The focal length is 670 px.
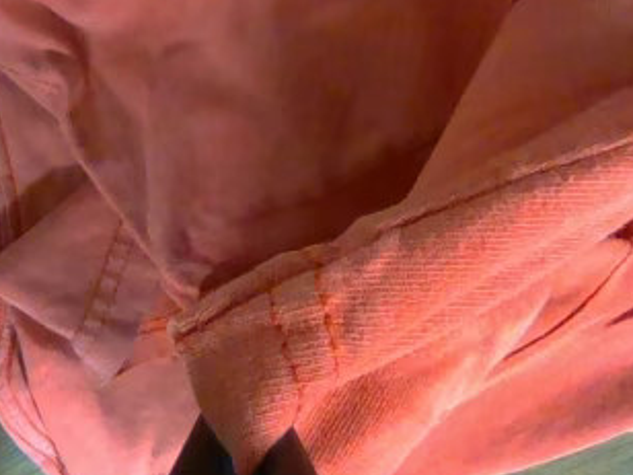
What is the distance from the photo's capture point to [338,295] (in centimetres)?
11.6

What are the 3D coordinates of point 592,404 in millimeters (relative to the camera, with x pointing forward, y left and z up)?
(248, -96, -58)

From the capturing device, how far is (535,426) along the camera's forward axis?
0.251m

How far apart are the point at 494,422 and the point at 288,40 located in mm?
155

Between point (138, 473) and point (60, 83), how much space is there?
0.148 metres

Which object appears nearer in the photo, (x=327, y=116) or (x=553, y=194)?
(x=553, y=194)

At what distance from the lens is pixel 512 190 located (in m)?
0.127

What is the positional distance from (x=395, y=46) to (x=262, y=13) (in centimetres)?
4.1

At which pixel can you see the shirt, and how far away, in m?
(373, 140), 0.205 m

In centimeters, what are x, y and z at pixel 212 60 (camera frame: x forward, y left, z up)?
(19.2, 3.1, 5.2)

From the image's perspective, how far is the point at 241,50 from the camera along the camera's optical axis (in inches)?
7.59

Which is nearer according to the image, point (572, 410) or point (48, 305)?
point (48, 305)

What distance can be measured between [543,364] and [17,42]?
0.201m

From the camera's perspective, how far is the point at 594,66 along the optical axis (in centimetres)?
16.7

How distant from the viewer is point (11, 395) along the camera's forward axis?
9.17 inches

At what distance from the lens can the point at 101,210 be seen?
0.679ft

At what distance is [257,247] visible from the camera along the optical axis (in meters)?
0.206

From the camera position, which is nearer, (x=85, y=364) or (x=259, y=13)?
(x=259, y=13)
